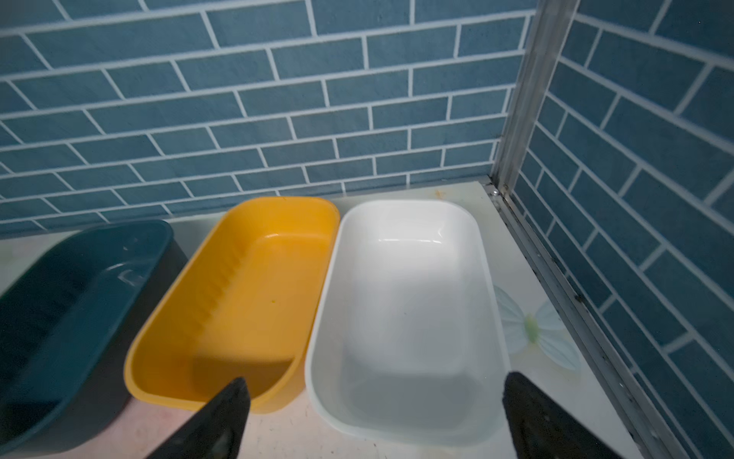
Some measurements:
Input: Name the horizontal direction in the image that the white container seen at (409, 360) should be moved to align with the gripper.
Output: Left
Input: Where is the white container seen at (409, 360) relative to the yellow tub seen at (228, 326) in the image, left or right?
Output: Right
Input: In the picture, would the white container seen at (409, 360) be moved right or left to get to the blue brick seen at (164, 35)?
Output: Left
